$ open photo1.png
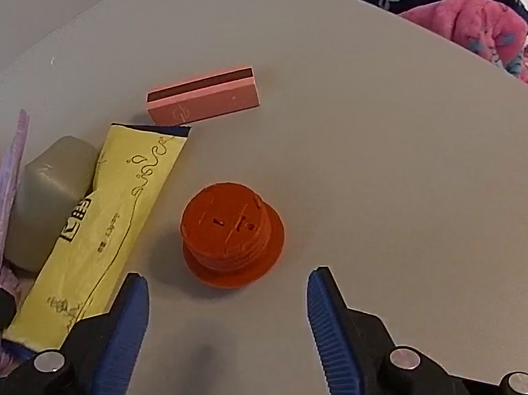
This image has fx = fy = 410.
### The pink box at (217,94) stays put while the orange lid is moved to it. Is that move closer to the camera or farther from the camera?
Farther.

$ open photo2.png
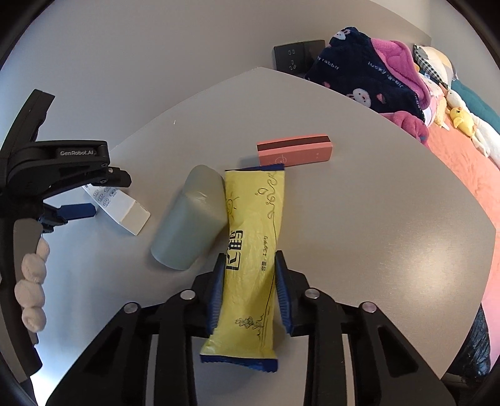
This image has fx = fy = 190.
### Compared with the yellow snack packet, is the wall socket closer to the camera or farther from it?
Farther.

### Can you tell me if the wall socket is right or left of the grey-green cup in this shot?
Right.

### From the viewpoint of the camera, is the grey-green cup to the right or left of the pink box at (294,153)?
Left.

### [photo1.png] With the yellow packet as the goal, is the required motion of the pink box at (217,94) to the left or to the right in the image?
Left.

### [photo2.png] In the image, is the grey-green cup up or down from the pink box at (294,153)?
Down.

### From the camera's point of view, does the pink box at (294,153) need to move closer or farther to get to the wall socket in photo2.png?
Farther.

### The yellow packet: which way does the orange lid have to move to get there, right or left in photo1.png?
Left.

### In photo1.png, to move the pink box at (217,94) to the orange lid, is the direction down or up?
Down.

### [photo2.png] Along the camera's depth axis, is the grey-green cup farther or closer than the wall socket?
Closer.

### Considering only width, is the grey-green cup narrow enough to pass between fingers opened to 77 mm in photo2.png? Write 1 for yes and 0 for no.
1

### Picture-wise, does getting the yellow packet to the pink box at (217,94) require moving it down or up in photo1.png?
Up.

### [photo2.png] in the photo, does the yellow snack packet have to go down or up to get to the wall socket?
Up.

